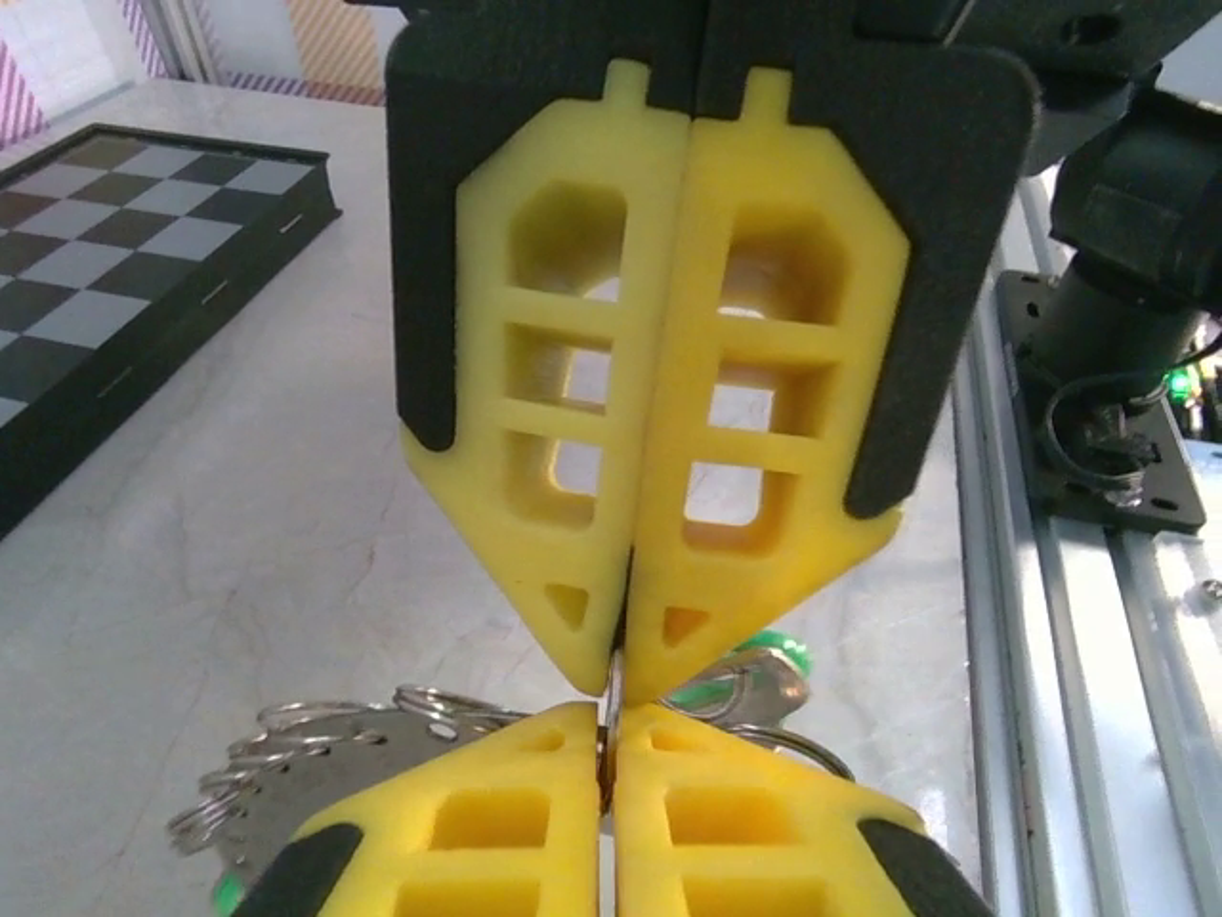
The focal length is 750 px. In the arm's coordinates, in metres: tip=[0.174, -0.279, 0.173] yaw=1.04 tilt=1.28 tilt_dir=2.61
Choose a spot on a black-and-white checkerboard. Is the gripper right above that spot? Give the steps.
Black-and-white checkerboard: pixel (115, 249)
Spot straight below the gripper: (606, 744)
Gap right in the image ≈ -0.260 m
Gap up in the image ≈ 0.328 m
Image right, in the arm's axes = (cos(yaw), sin(yaw)) = (cos(1.04), sin(1.04)) = (0.506, 0.862)
Image up, in the arm's axes = (-sin(yaw), cos(yaw)) = (-0.862, 0.506)
Move = gap right × image right + gap up × image up = -0.260 × (0.506, 0.862) + 0.328 × (-0.862, 0.506) = (-0.414, -0.058) m
Goal = tip + move = (0.174, -0.279) + (-0.414, -0.058) = (-0.240, -0.337) m
Length of the move = √((-0.414)² + (-0.058)²) = 0.418 m
Lined up (within 0.02 m)? 0.418 ≥ 0.02, so no
